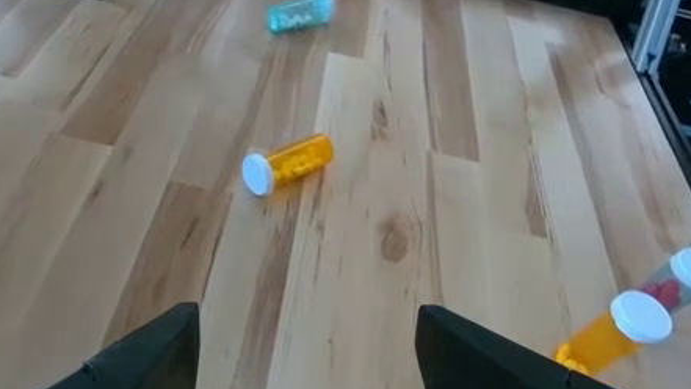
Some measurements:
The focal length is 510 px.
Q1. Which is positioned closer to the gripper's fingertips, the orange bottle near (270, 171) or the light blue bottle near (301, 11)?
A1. the orange bottle

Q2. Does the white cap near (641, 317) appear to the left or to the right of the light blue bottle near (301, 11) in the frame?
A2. right

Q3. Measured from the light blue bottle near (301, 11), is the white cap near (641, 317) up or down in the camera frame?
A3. down

